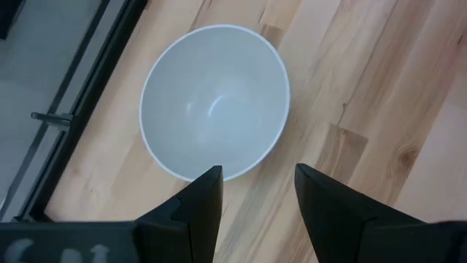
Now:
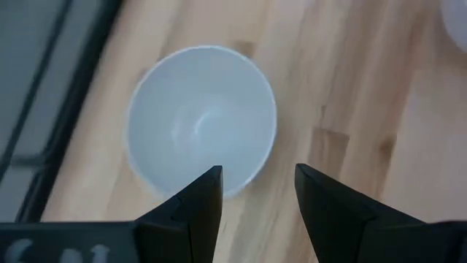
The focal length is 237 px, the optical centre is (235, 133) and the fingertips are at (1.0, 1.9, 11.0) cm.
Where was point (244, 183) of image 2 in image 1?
[245, 170]
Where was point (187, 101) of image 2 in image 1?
[204, 81]
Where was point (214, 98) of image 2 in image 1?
[231, 81]
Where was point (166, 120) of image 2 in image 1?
[180, 97]
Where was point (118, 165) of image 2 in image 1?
[134, 135]
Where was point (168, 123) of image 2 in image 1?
[183, 100]
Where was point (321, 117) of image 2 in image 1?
[340, 115]
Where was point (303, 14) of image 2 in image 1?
[336, 10]
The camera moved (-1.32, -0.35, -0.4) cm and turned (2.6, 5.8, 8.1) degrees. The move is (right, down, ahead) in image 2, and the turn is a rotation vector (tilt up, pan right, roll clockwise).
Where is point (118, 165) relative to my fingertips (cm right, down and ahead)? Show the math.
Same point in image 1: (134, 135)
Lens distortion: small
Corrected for the turn = (134, 135) rotated by (-2.6, -5.8, -8.1) degrees = (106, 163)
Shift in x = 106 - 118 = -12 px
Pixels from centre = 106 - 235 = -129 px
Depth = (focal length · move right - pixels from centre · move ahead) / shift = (237 · (-1.32) - (-129) · (-0.4)) / (-12) = (-312.84 - 51.6) / (-12) = -364.44 / (-12) = 30.4 cm
Right of the camera = (x - centre x) · depth / focal length = (118 - 235) · 30.4 / 237 = -15.0 cm
Down from the camera = (y - centre y) · depth / focal length = (165 - 133) · 30.4 / 237 = 4.1 cm
From the fingertips = (right, down, depth) - fingertips = (-15.0, 4.1, 30.4) - (1.0, 1.9, 11.0) = (-16.0, 2.2, 19.4) cm
Between the fingers? no
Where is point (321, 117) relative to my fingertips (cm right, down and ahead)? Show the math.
Same point in image 1: (340, 115)
Lens distortion: small
Corrected for the turn = (340, 115) rotated by (-2.6, -5.8, -8.1) degrees = (310, 114)
Shift in x = 310 - 321 = -11 px
Pixels from centre = 310 - 235 = 75 px
Depth = (focal length · move right - pixels from centre · move ahead) / shift = (237 · (-1.32) - 75 · (-0.4)) / (-11) = (-312.84 - (-30)) / (-11) = -282.84 / (-11) = 25.7 cm
Right of the camera = (x - centre x) · depth / focal length = (321 - 235) · 25.7 / 237 = 9.3 cm
Down from the camera = (y - centre y) · depth / focal length = (117 - 133) · 25.7 / 237 = -1.7 cm
From the fingertips = (right, down, depth) - fingertips = (9.3, -1.7, 25.7) - (1.0, 1.9, 11.0) = (8.3, -3.6, 14.7) cm
Between the fingers? no
